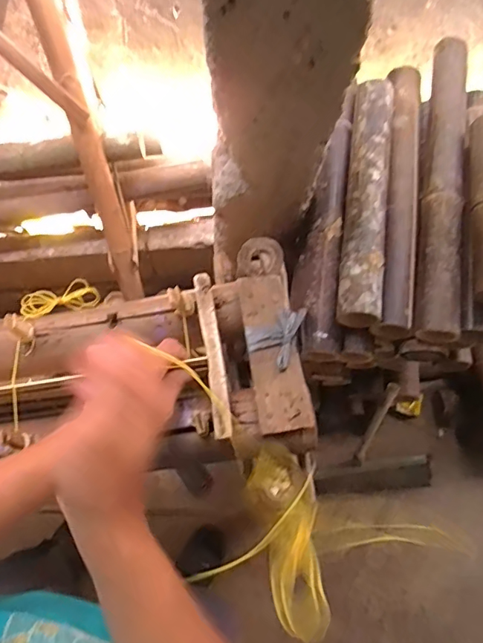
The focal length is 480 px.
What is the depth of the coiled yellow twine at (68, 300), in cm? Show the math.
Edge pixels: (19, 308), (99, 292)
True span: about 11.1 cm
Span in the image = sqrt((99 - 19)^2 + (308 - 292)^2) = 82 px
Depth = focal length * true span / span in the image = 480 * 11.1 / 82 = 65.0 cm
